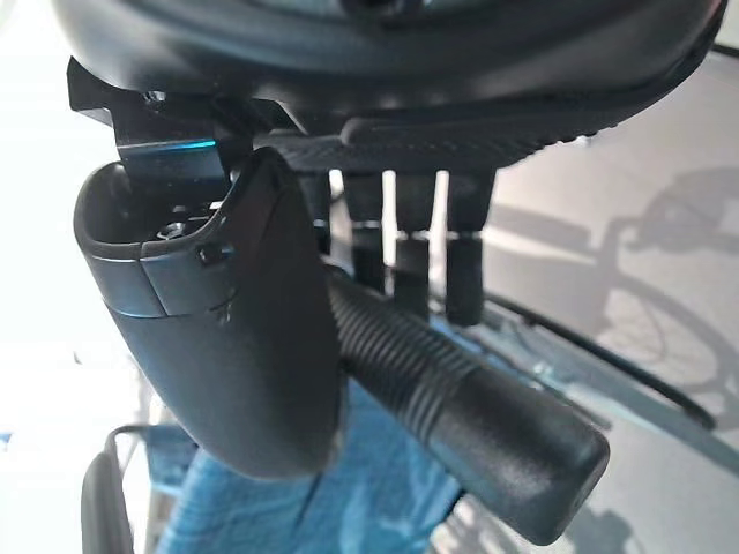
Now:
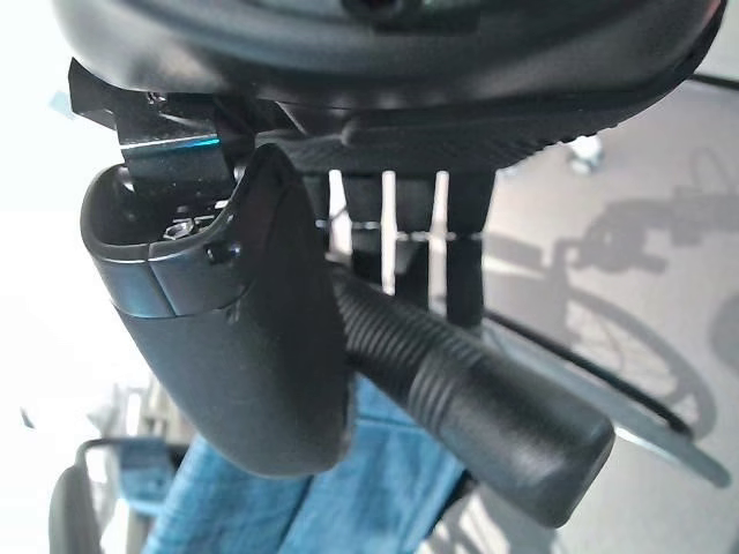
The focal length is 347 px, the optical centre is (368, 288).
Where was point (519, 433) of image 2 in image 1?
on the gripper
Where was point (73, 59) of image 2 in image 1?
on the gripper
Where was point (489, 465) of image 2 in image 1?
on the gripper
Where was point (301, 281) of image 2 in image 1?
on the gripper
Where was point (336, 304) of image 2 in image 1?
on the gripper
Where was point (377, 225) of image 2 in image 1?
moved
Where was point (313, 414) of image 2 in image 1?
on the gripper
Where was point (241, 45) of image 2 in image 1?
on the gripper
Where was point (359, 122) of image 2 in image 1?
on the gripper
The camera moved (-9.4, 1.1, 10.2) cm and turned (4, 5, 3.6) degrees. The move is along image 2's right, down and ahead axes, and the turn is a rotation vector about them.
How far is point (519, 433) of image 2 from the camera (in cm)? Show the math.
Same point in image 1: it moves with the camera, so can't triangulate
Depth ≈ 8.1 cm
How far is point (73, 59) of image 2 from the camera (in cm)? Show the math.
Same point in image 1: it moves with the camera, so can't triangulate
Depth ≈ 5.0 cm
